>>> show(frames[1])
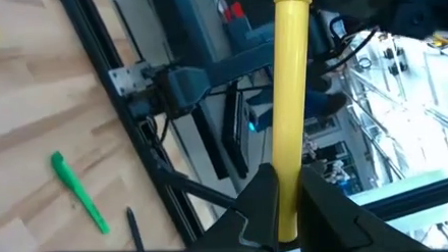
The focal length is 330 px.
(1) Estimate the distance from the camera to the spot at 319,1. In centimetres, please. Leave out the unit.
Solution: 15.3
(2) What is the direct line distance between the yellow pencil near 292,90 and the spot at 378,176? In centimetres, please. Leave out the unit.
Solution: 503.9
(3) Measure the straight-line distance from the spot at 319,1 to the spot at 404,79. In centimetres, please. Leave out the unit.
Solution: 487.0
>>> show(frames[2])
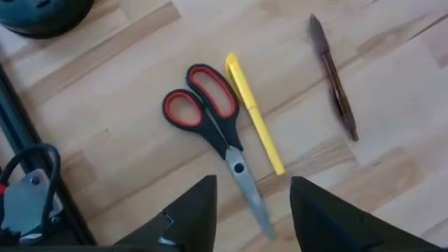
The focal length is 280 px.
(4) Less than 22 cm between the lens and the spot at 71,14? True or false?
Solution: false
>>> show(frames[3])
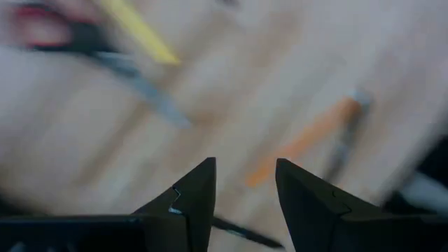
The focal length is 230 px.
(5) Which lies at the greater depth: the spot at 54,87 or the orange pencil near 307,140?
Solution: orange pencil near 307,140
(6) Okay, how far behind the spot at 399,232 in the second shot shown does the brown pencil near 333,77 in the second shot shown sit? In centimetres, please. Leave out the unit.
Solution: 23.4
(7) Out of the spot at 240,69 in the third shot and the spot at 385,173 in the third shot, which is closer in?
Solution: spot at 240,69 in the third shot
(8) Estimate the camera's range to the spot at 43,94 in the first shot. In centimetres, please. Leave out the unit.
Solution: 48.4
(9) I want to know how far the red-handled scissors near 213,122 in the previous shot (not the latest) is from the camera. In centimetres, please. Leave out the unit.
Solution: 29.5
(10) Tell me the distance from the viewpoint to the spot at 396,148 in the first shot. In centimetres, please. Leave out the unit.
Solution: 445.6
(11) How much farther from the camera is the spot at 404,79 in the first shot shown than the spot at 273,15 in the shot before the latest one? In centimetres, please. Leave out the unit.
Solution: 400.7
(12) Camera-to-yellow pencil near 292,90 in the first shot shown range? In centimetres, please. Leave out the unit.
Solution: 9.5
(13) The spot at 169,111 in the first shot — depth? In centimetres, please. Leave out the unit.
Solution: 62.2
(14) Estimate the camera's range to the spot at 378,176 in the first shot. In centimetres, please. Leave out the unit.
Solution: 456.2
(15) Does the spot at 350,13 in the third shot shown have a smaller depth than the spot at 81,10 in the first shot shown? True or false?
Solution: true
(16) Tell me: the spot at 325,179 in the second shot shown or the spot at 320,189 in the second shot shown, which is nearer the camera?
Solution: spot at 320,189 in the second shot shown
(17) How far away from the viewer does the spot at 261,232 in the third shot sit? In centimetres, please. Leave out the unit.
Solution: 28.2
